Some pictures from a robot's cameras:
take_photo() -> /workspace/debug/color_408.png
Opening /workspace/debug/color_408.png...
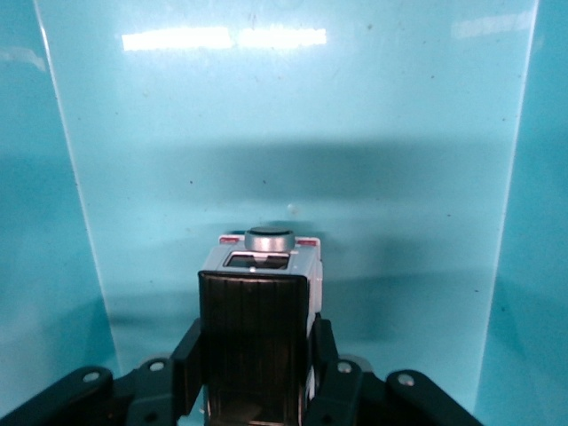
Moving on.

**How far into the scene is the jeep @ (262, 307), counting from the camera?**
It's roughly 13.3 cm from the lens.

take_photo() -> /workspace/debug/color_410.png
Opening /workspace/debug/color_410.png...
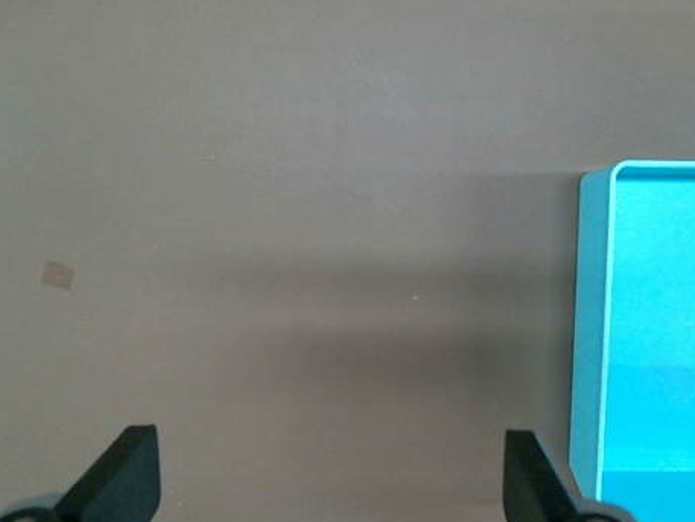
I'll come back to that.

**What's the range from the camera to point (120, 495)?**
Around 13.3 cm.

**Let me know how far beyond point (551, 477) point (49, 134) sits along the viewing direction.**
Roughly 45.2 cm farther from the camera.

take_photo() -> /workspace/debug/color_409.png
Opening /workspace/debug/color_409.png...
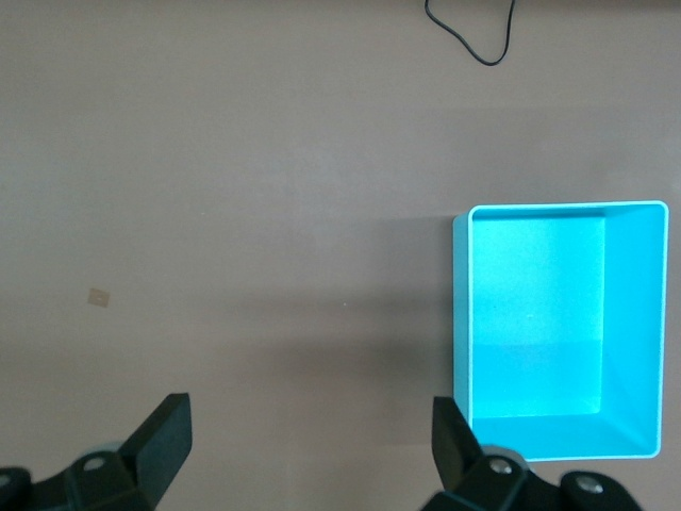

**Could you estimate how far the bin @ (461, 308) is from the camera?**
Estimated at 54.4 cm.

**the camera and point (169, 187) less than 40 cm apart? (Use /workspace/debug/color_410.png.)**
no

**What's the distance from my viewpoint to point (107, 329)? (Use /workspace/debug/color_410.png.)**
The depth is 60.1 cm.

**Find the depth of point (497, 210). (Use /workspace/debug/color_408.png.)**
17.9 cm, roughly.

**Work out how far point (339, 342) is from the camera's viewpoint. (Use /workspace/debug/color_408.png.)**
Around 20.1 cm.

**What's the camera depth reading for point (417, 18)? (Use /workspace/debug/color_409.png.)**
Its depth is about 56.7 cm.

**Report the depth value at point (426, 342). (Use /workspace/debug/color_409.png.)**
It's about 60.0 cm away.

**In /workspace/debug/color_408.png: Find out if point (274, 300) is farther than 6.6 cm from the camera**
yes

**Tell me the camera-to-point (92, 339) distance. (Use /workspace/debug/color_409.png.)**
It's 59.3 cm away.

